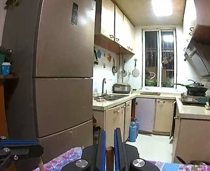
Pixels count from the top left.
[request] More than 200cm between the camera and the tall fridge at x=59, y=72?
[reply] No
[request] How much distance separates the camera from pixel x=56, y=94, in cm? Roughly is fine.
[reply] The depth is 92cm.
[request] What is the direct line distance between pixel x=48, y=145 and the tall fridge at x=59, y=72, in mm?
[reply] My estimate is 459mm.
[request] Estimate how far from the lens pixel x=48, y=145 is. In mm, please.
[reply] It's roughly 847mm from the lens.
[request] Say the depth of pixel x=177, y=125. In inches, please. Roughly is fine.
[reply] Close to 58in.
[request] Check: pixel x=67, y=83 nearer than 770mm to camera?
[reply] No
